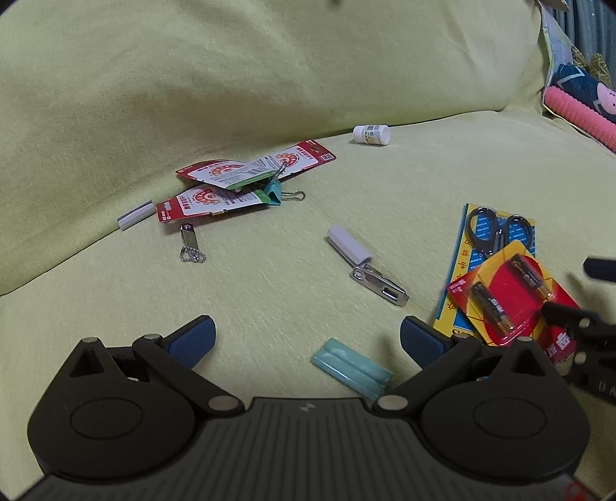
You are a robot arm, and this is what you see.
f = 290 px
Question: What is the Euclidean distance between the point at (158, 209) and the point at (178, 169) (mm)?
Answer: 81 millimetres

Question: In this picture, how far from the camera is the point at (182, 58) (mm)?
Answer: 234 millimetres

Question: How big is the depth gap between the point at (178, 169) and the point at (166, 301) (mm)?
Answer: 125 millimetres

